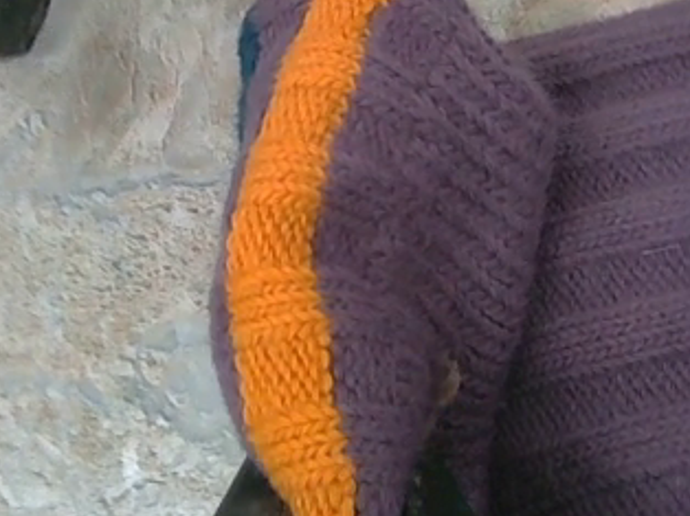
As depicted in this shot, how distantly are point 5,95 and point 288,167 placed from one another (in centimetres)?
11.1

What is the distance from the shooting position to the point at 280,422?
8.0 centimetres

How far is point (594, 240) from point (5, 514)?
97mm

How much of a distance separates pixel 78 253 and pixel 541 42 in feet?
0.279

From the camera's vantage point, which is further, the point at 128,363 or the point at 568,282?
the point at 128,363

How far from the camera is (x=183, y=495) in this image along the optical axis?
4.88 inches

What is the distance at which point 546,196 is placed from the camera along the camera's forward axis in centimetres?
10.4

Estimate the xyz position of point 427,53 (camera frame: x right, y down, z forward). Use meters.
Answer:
(0.009, -0.023, 0.094)

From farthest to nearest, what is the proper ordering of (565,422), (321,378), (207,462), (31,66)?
(31,66) > (207,462) > (565,422) > (321,378)

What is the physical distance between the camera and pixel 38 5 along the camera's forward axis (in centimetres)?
16.2

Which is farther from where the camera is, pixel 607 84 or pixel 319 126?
pixel 607 84

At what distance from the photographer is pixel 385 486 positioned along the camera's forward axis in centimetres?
7.8

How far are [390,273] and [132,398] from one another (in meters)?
0.061

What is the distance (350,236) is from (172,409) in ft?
0.182

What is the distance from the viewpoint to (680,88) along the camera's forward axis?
0.355 feet

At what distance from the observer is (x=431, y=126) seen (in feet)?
0.305

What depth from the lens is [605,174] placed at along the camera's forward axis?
10.9 cm

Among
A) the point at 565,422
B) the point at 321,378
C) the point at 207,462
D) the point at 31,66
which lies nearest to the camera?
the point at 321,378

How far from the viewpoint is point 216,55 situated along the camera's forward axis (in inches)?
5.97

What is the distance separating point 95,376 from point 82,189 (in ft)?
0.118

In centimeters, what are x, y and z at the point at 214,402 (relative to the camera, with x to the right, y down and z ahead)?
(-1.9, 2.1, 12.7)

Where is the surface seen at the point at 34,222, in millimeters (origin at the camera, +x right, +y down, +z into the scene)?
(-57, -7, 156)
